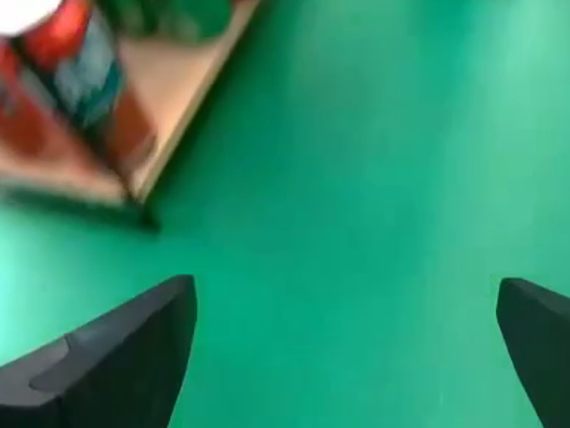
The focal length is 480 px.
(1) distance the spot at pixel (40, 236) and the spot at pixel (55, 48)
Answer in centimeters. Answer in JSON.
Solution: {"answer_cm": 18.4}
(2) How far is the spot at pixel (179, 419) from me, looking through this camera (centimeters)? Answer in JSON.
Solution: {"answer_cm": 28.8}
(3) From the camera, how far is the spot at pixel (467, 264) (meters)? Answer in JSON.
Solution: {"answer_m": 0.313}
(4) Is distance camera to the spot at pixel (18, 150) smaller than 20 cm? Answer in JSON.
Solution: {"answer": false}
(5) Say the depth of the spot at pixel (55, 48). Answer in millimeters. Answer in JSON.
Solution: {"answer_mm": 256}
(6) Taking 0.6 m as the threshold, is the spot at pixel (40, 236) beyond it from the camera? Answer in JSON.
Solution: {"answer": false}
